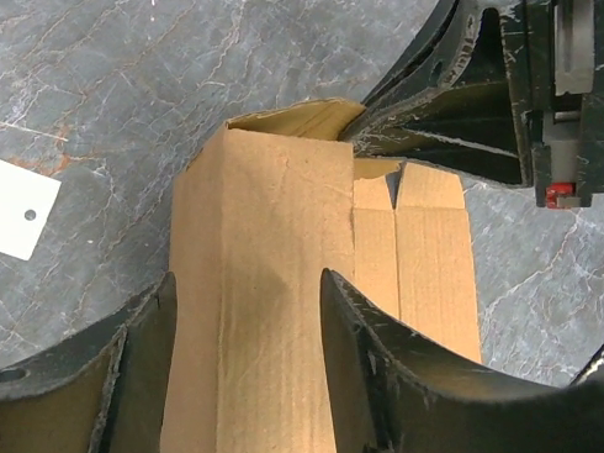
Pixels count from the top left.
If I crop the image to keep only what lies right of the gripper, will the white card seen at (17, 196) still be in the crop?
no
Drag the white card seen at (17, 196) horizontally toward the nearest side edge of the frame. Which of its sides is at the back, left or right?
right
